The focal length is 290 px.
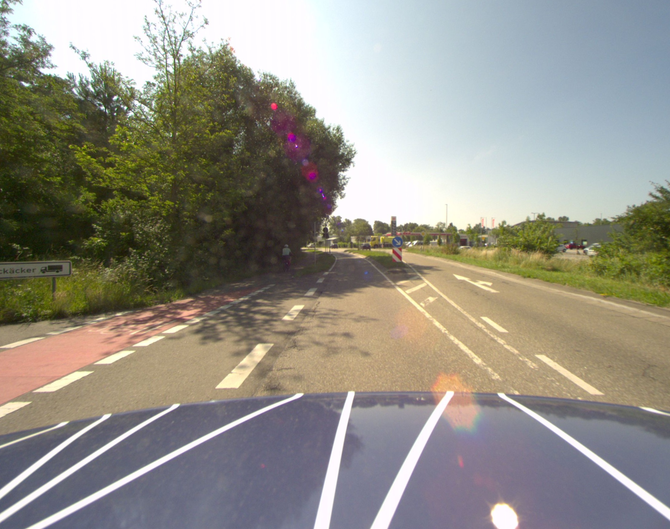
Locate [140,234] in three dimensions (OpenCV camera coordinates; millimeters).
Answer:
(-7756, -1224, 12181)

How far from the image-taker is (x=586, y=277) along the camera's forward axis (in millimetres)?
12334

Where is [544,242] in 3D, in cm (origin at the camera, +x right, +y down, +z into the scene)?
(1571, -165, 2086)

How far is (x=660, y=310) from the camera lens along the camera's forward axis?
5.90 meters

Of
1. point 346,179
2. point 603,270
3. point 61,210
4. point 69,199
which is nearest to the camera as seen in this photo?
point 603,270

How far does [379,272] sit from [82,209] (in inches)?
566

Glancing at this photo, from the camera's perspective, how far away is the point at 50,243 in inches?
537

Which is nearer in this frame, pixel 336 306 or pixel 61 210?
pixel 336 306

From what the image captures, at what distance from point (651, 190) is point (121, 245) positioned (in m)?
17.8

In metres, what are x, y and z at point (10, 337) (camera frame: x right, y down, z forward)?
(-6.34, 1.41, 6.25)

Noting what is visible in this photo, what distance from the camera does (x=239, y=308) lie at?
27.8 ft

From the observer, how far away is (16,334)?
651cm

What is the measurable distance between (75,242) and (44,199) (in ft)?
9.12

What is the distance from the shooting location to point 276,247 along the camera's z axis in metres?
23.0

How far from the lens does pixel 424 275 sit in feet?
48.1

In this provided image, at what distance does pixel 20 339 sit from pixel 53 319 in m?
1.09

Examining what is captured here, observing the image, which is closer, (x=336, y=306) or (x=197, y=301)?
(x=336, y=306)

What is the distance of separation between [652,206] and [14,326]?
51.4 ft

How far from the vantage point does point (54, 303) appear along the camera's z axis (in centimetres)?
718

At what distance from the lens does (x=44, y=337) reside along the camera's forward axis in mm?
6239

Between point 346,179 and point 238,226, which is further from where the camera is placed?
point 346,179

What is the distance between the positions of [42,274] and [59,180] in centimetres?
1130

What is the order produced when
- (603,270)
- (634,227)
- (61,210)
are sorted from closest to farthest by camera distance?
(634,227) → (603,270) → (61,210)
